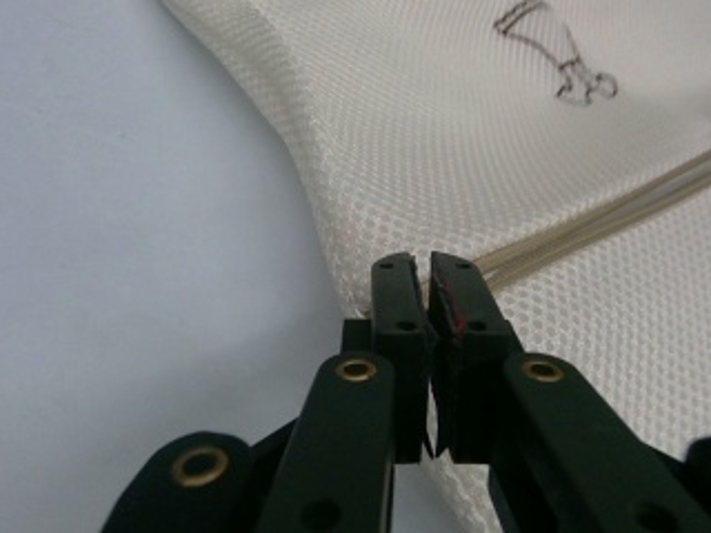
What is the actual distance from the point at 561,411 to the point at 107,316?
0.463 ft

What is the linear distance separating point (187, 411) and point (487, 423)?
0.321ft

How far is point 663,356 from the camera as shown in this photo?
170mm

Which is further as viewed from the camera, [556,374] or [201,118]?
[201,118]

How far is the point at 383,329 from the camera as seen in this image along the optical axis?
8.1 cm

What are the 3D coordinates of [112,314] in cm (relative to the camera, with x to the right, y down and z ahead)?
(-7.8, 1.5, 15.6)

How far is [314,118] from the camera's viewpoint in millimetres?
184

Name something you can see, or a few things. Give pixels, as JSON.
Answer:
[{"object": "mesh", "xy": [569, 167]}]

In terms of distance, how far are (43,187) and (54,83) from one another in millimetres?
57

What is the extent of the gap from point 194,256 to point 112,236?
0.03 m

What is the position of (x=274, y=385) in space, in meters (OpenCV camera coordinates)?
(-0.026, 0.038, 0.154)

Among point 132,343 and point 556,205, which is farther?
point 556,205

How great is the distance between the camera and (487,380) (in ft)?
0.26

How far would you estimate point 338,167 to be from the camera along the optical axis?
0.18 metres

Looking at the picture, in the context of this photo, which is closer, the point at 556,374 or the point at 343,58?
the point at 556,374

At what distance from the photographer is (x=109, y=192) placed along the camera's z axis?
181 millimetres

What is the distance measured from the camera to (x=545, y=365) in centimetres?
7.3

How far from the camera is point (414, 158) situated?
0.20m
